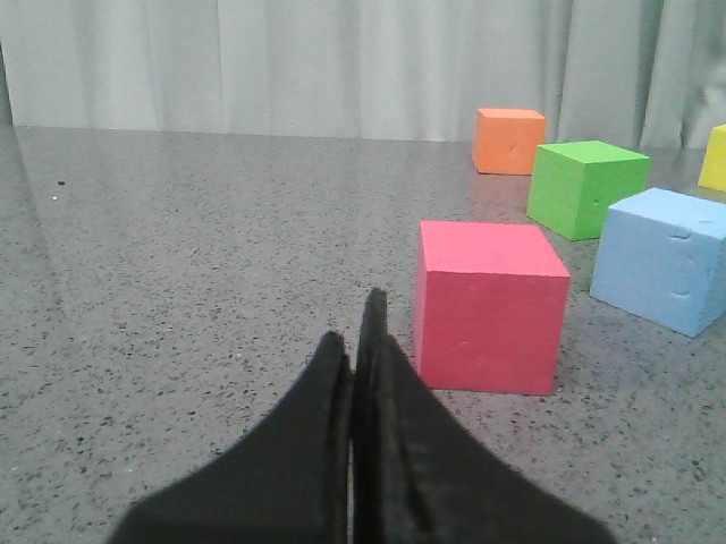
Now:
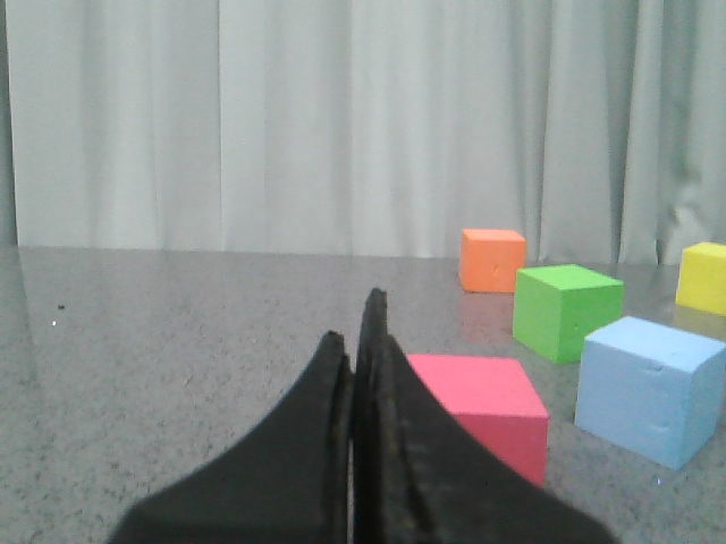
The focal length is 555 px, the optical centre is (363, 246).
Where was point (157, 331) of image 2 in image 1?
[160, 206]
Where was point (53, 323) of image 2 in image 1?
[54, 198]
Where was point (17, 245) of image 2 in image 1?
[13, 125]
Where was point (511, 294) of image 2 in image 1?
[527, 175]
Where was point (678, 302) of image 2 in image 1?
[702, 183]
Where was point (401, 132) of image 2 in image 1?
[414, 0]
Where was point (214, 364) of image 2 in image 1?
[221, 237]
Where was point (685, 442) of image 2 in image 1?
[706, 310]
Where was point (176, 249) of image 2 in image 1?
[177, 131]
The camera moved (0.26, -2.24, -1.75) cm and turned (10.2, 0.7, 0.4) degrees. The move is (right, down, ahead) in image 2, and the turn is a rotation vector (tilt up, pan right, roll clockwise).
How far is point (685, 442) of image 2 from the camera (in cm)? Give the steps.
In image 1: (706, 310)
Lens distortion: small
Corrected for the turn = (706, 310) rotated by (-10.2, -0.7, -0.4) degrees = (710, 410)
Parallax in y = 410 - 442 = -32 px
Pixels from centre = 410 - 246 = 164 px
Depth = (focal length · move down - pixels from centre · move ahead) / parallax = (555 · (-2.24) - 164 · (-1.75)) / (-32) = (-1243.2 - (-287)) / (-32) = -956.2 / (-32) = 29.9 cm
